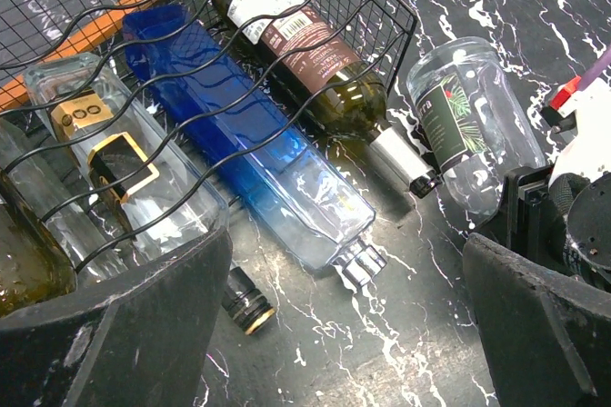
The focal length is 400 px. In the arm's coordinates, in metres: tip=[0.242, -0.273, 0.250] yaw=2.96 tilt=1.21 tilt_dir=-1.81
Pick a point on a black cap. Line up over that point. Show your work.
Black cap: pixel (245, 304)
Going straight down, the gripper lands at: (308, 292)
Error right in the picture ≈ -0.050 m
Error up in the picture ≈ -0.015 m
Picture right, in the arm's axes = (cos(yaw), sin(yaw)) = (cos(2.96), sin(2.96)) = (-0.984, 0.181)
Picture up, in the arm's axes = (-sin(yaw), cos(yaw)) = (-0.181, -0.984)
Move = error right * picture right + error up * picture up = -0.050 * (-0.984, 0.181) + (-0.015) * (-0.181, -0.984) = (0.052, 0.006) m
Goal = tip + move = (0.242, -0.273) + (0.052, 0.006) = (0.294, -0.267) m
Distance to move = sqrt(0.052^2 + 0.006^2) = 0.052 m
Already lined up (within 0.02 m)? 0.052 >= 0.02, so no
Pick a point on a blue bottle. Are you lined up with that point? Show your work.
Blue bottle: pixel (296, 193)
Going straight down, the gripper lands at: (308, 292)
Error right in the picture ≈ -0.016 m
Error up in the picture ≈ 0.070 m
Picture right, in the arm's axes = (cos(yaw), sin(yaw)) = (cos(2.96), sin(2.96)) = (-0.984, 0.181)
Picture up, in the arm's axes = (-sin(yaw), cos(yaw)) = (-0.181, -0.984)
Move = error right * picture right + error up * picture up = -0.016 * (-0.984, 0.181) + 0.070 * (-0.181, -0.984) = (0.003, -0.072) m
Goal = tip + move = (0.242, -0.273) + (0.003, -0.072) = (0.245, -0.345) m
Distance to move = sqrt(0.003^2 + (-0.072)^2) = 0.072 m
Lined up (within 0.02 m)? 0.072 >= 0.02, so no
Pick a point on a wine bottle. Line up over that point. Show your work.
Wine bottle: pixel (347, 111)
Going straight down, the gripper lands at: (308, 292)
Error right in the picture ≈ 0.026 m
Error up in the picture ≈ 0.155 m
Picture right, in the arm's axes = (cos(yaw), sin(yaw)) = (cos(2.96), sin(2.96)) = (-0.984, 0.181)
Picture up, in the arm's axes = (-sin(yaw), cos(yaw)) = (-0.181, -0.984)
Move = error right * picture right + error up * picture up = 0.026 * (-0.984, 0.181) + 0.155 * (-0.181, -0.984) = (-0.054, -0.148) m
Goal = tip + move = (0.242, -0.273) + (-0.054, -0.148) = (0.188, -0.421) m
Distance to move = sqrt((-0.054)^2 + (-0.148)^2) = 0.158 m
Already lined up (within 0.02 m)? 0.158 >= 0.02, so no
